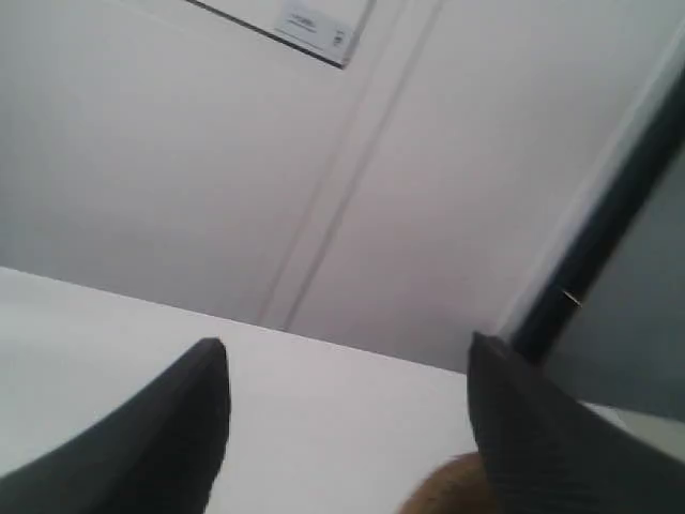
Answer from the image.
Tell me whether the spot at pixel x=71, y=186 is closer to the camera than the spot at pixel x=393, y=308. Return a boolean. True
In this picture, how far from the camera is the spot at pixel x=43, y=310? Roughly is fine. 24 inches
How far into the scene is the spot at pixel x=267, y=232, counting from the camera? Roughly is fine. 33 inches
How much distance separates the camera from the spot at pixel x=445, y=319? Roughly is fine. 38 inches
